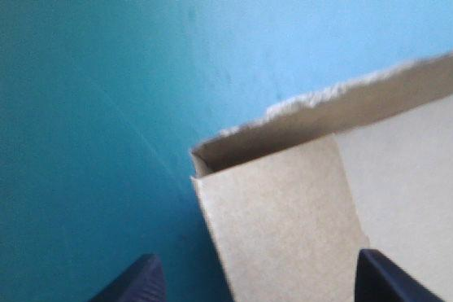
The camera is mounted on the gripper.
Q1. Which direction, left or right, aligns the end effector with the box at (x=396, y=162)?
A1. right

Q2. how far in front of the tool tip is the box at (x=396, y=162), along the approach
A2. 15 cm

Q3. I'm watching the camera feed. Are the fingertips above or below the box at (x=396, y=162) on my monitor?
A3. below

